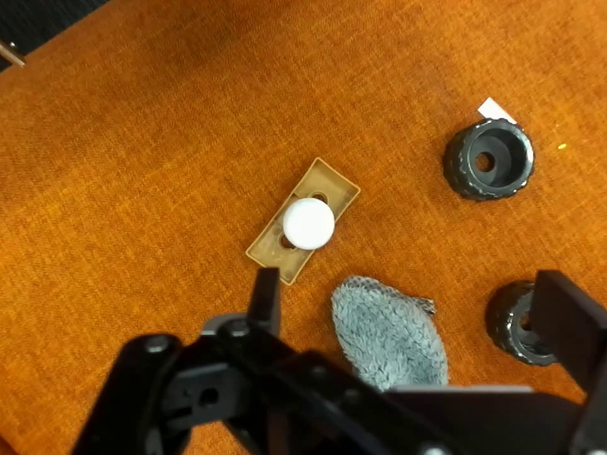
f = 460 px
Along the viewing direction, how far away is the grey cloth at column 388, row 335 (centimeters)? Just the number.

31.9

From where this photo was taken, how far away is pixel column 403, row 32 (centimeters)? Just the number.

35.8

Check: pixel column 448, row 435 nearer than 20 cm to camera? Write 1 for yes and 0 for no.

1

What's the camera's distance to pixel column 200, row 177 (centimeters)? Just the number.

35.2

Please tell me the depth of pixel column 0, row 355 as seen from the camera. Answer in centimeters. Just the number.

34.5

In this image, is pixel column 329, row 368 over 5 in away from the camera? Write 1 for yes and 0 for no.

0

